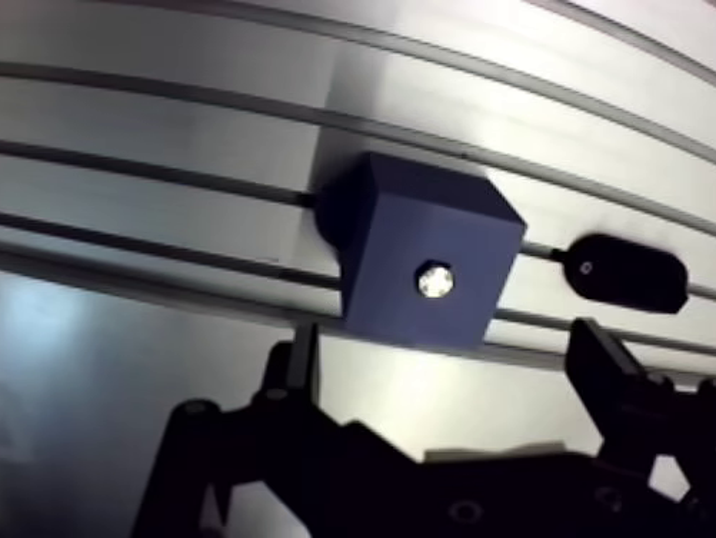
> closest to cam between the dark blue block at 426,258 and the small black oblong holder at 625,275?
The dark blue block is in front.
> what is distance between the slotted table at 105,156 and the dark blue block at 426,258
I'd say 19.8 cm.
> Using depth, how far is the small black oblong holder at 625,275 from pixel 543,223?
Roughly 6.7 cm.
> Quick one: pixel 448,249 or the slotted table at 105,156, which is farther out from the camera?
The slotted table at 105,156 is further away.
> So how far away from us is pixel 543,223 in this picture?
About 33.0 cm.
> Where along the depth axis is pixel 283,59, counting from the camera?
That's 27.7 cm.
